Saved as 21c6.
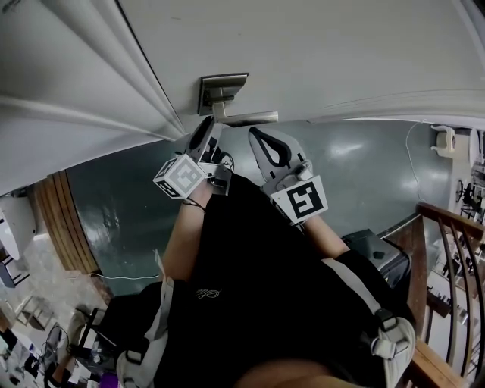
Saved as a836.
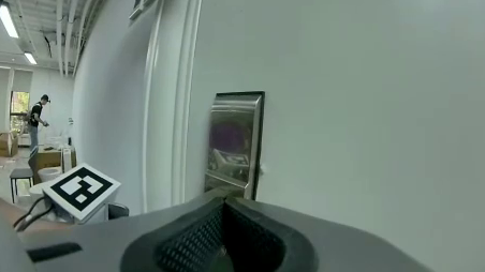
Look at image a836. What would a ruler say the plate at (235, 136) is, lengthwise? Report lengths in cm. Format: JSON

{"answer_cm": 11.6}

